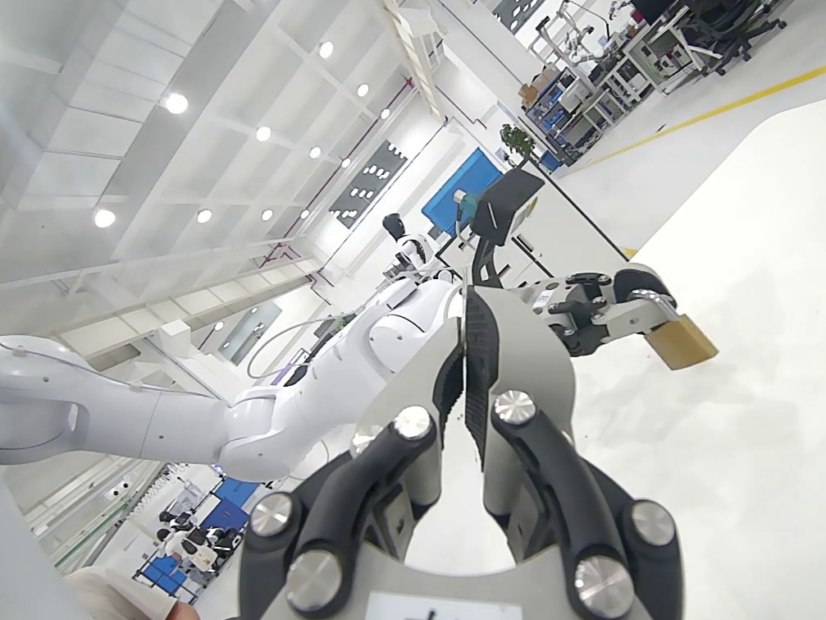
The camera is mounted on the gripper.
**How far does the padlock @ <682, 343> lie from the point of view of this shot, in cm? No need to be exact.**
29 cm

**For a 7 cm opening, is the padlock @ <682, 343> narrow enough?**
yes

